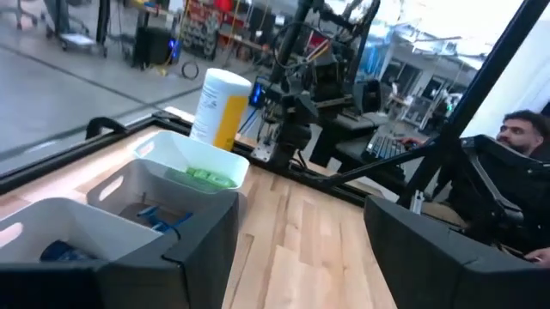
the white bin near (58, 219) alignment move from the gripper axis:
0.27 metres to the left and 0.13 metres down
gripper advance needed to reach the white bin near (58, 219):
0.18 metres
